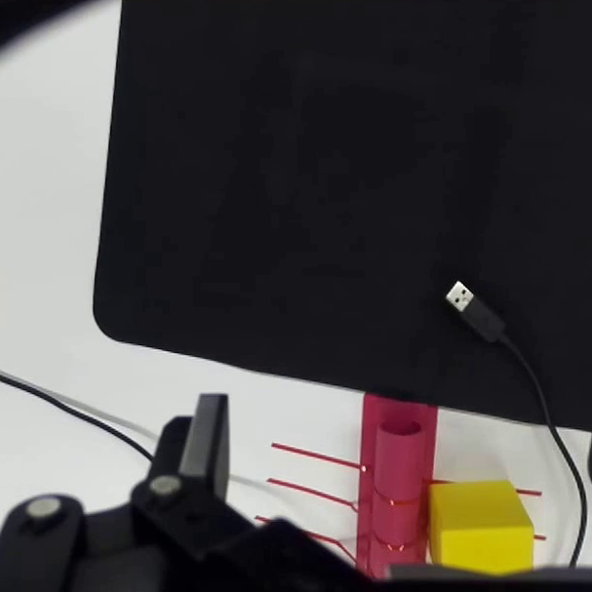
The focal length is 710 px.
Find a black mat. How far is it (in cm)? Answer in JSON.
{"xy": [346, 211], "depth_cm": 37.7}
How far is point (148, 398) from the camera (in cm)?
42.7
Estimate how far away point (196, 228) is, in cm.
38.8
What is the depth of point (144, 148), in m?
0.377
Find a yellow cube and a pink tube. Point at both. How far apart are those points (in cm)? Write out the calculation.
Yellow cube: at (481, 528), depth: about 38.0 cm
Pink tube: at (400, 474), depth: about 40.1 cm
Gap across the image: about 4.7 cm
Depth gap = 40.1 - 38.0 = 2.1 cm
Total distance = sqrt(gap across the image^2 + depth gap^2) = sqrt(4.7^2 + 2.1^2) = 5.1 cm
